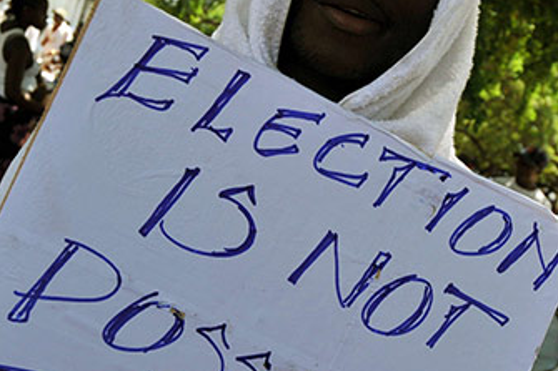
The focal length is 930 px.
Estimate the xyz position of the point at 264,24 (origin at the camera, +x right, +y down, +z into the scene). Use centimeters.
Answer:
(-2, -24, 138)

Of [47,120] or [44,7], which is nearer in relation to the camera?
[47,120]

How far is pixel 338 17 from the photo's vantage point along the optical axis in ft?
4.46

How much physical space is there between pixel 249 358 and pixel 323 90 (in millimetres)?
441

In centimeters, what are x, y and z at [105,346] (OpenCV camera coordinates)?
(-22, 20, 117)

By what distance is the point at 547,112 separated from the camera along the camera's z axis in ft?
45.1

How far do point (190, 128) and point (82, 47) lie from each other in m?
0.17

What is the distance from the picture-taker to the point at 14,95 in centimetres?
680

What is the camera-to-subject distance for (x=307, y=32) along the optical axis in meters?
1.39

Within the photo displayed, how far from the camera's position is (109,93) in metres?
1.17

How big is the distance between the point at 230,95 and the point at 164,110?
9 centimetres

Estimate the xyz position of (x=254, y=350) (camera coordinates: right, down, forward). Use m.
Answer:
(-0.03, 0.21, 1.20)

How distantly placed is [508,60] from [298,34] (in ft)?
26.4

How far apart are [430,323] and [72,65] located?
582 mm

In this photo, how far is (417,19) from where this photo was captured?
1.39 metres

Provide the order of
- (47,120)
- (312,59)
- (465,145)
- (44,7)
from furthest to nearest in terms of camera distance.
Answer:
(465,145) → (44,7) → (312,59) → (47,120)

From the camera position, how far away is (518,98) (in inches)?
498

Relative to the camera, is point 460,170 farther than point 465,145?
No

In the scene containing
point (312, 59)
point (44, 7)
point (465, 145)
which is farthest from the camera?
point (465, 145)

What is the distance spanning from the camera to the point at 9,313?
3.73 ft

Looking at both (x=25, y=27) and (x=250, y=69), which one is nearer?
(x=250, y=69)

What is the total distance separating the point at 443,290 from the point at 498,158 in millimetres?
20145

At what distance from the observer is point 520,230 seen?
131 centimetres
